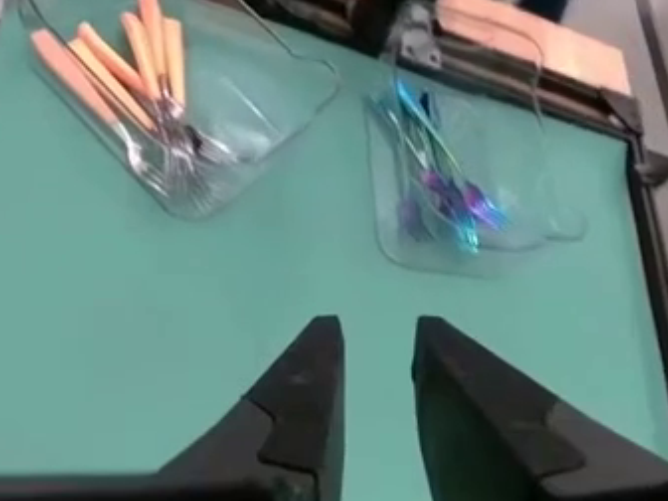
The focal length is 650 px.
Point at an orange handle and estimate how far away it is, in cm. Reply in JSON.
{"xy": [58, 60], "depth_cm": 58.9}
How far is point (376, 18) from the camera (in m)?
0.701
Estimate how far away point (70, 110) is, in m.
0.578
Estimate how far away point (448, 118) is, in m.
0.739
